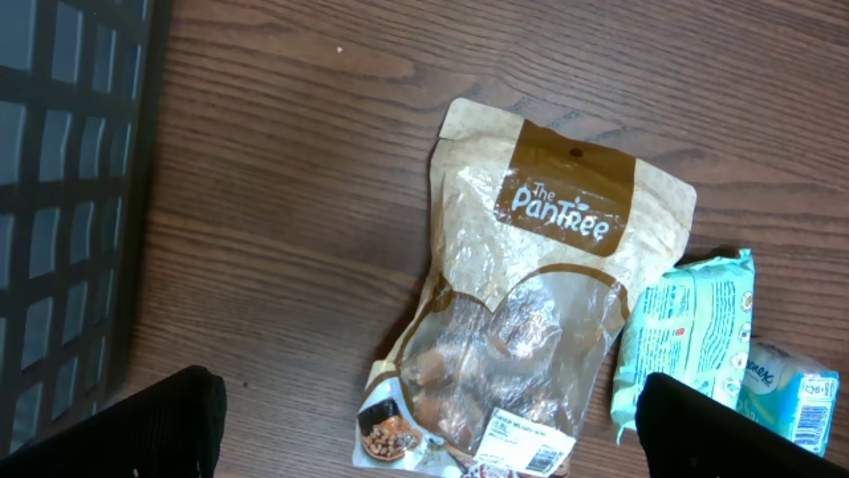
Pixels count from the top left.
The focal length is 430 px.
Of the left or right border of the picture, which does the tan-and-brown snack pouch at (561,219) sit nearer to?
[A] right [B] left
-> [A] right
Someone faces the lens and wants the white label at (525,446). Starting from the teal packet at (687,325), which way should they reach, their left or right?
[A] left [B] right
-> [B] right
Quick one, camera's view: which side of the tan-and-brown snack pouch at (561,219) is farther from the gripper, left or right?
[A] left [B] right
-> [B] right
To make space for a caption beside the white label at (525,446), away from the teal packet at (687,325), should the image be padded on the left or right edge?
[A] left [B] right
-> [A] left
